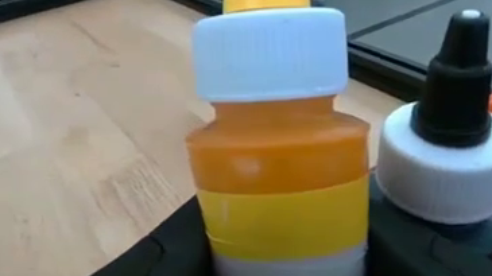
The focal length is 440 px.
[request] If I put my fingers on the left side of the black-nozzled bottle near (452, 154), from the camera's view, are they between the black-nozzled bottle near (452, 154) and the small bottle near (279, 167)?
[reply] yes
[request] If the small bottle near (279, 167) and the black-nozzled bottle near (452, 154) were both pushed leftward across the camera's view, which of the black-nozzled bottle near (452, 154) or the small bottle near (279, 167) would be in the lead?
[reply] the small bottle
